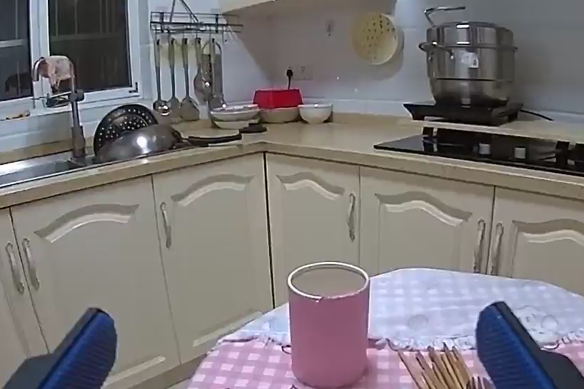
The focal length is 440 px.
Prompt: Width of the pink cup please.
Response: Just about 3.0 in.

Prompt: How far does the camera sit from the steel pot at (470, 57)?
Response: I'd say 44.8 in.

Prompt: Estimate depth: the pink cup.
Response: It's 15.9 in away.

